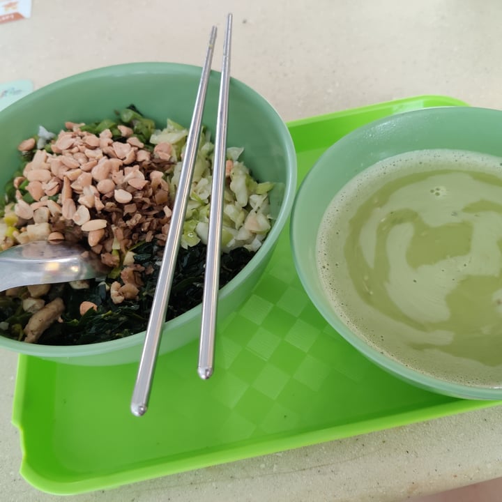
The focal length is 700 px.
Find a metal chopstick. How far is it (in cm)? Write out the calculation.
Pixel: (169, 249)
Edges: (136, 414), (214, 26)
Span in the image = sqrt((214 - 136)^2 + (414 - 26)^2) = 396 px
Real span ≈ 21.5 cm
Depth = focal length * real span / span in the image = 700 * 21.5 / 396 = 38.0 cm
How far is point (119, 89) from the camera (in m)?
0.52
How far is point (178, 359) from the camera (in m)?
0.45
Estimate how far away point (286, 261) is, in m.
0.48
